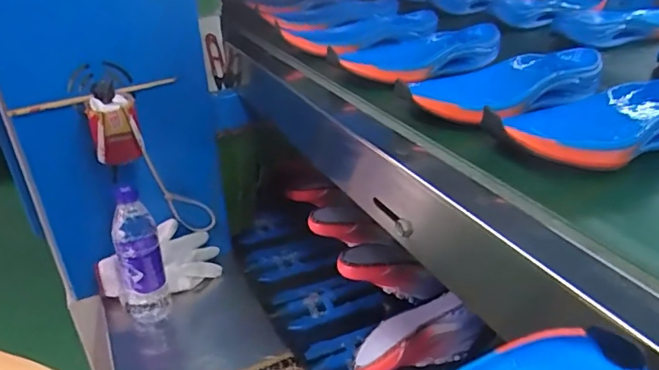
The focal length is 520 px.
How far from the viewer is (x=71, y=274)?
2.805ft

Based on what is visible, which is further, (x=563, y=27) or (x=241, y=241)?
(x=241, y=241)

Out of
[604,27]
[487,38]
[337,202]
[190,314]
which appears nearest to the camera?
[487,38]

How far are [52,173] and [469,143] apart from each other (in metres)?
0.616

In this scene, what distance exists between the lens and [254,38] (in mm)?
868

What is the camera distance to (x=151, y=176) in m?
0.833

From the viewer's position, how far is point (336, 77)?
0.656m

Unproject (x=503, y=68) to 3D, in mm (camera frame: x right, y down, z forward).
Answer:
(198, -133, 595)

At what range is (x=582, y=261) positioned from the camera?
31.8 cm

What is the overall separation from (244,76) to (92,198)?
31.2cm

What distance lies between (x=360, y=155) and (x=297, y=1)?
1.707ft

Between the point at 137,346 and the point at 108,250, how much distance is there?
0.164m

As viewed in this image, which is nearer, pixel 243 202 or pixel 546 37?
pixel 546 37

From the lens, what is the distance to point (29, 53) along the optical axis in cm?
87.0

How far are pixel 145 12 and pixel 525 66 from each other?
594mm

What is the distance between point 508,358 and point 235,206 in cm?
84.1

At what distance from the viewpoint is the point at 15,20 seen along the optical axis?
33.40 inches

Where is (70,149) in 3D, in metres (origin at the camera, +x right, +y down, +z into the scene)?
(-0.381, -0.053, 0.764)

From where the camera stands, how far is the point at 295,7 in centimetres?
92.9

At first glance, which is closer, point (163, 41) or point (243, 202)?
point (163, 41)

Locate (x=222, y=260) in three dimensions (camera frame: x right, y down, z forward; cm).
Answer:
(-19.6, 13.9, 94.9)

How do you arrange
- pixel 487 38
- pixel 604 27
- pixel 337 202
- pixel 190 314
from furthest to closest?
1. pixel 337 202
2. pixel 190 314
3. pixel 604 27
4. pixel 487 38

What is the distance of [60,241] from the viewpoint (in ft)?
2.726
